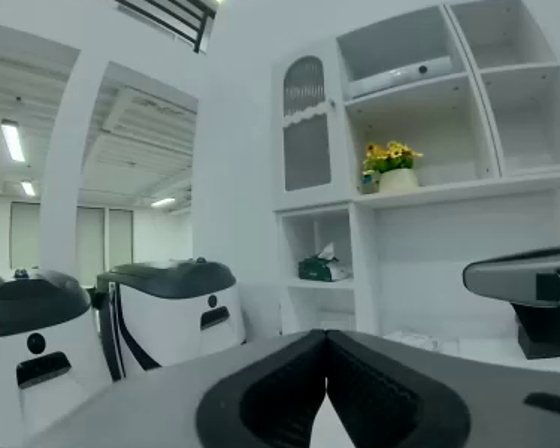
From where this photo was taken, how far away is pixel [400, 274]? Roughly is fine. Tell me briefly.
748 millimeters.
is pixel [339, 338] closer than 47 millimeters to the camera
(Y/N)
N.
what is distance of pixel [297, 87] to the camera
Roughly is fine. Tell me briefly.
Maybe 766 millimeters.
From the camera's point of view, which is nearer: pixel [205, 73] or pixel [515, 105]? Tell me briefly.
Going with pixel [515, 105].
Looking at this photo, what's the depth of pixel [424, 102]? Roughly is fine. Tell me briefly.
The camera is 579 millimeters from pixel [424, 102].
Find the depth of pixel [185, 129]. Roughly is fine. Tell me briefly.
It's about 2592 millimeters away.
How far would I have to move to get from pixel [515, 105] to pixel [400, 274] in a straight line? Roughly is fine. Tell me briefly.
I'd say 745 millimeters.
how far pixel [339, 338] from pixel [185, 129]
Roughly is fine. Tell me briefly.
I'd say 3006 millimeters.
